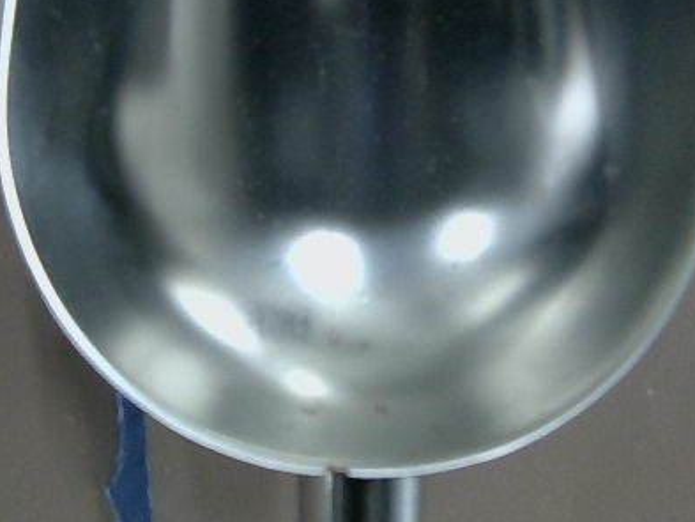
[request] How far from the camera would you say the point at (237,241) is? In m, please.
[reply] Close to 0.127 metres.
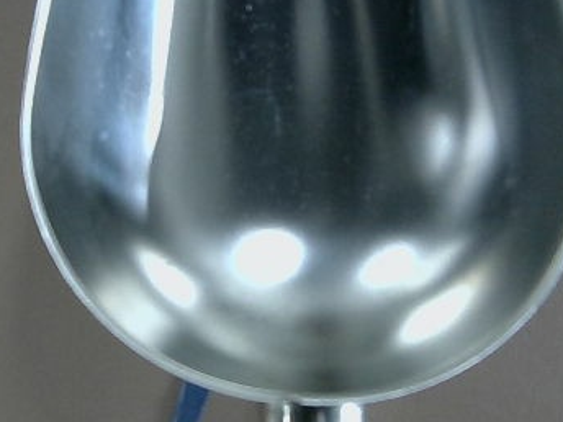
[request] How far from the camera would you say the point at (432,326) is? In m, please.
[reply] Close to 0.122 metres.
